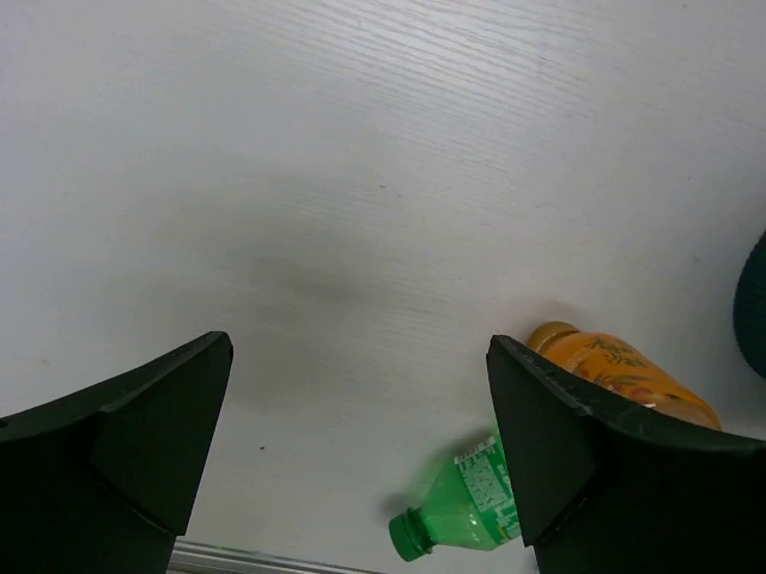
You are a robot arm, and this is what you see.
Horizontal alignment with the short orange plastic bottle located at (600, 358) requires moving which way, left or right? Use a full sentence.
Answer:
From the hand's current position, the short orange plastic bottle located at (600, 358) is to the right.
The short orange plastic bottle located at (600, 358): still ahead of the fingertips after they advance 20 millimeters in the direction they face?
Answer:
yep
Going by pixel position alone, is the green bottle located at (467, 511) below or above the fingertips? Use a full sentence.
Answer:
In the photo, the green bottle located at (467, 511) is below the fingertips.
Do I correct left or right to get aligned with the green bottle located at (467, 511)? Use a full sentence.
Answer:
Measured against the claw, the green bottle located at (467, 511) lies right.
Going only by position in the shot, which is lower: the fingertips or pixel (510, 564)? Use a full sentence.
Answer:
In the shot, pixel (510, 564) appears lower than the fingertips.
